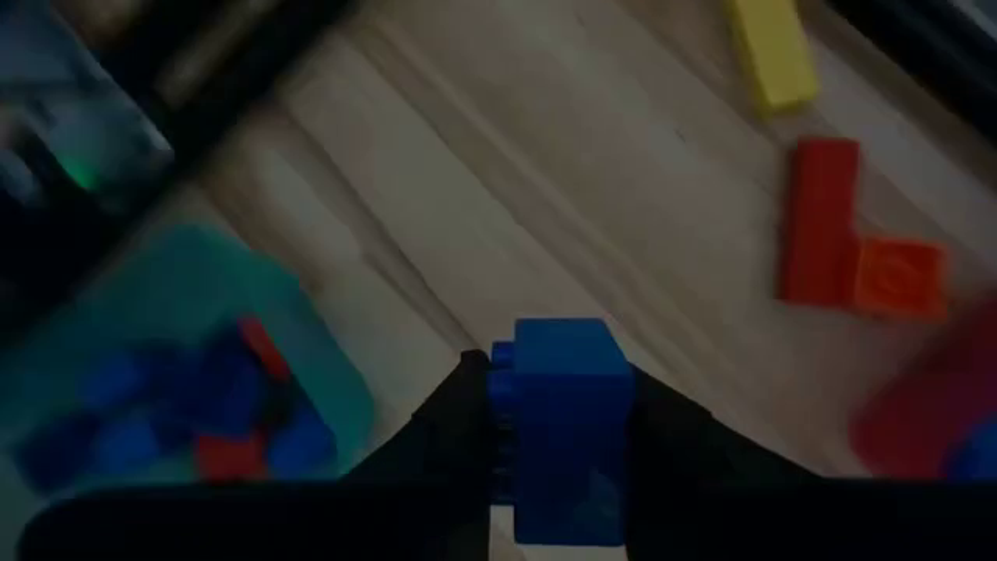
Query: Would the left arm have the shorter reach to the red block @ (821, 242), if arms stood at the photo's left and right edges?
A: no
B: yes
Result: A
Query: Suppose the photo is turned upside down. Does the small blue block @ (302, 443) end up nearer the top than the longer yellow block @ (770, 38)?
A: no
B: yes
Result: B
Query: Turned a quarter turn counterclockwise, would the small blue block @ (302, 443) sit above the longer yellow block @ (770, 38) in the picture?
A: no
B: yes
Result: A
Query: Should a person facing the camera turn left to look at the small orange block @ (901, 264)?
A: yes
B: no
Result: A
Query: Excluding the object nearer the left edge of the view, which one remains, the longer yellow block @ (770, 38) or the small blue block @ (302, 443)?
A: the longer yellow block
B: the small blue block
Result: A
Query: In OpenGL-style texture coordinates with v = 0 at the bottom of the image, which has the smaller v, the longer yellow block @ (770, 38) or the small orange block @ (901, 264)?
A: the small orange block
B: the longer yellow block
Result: A
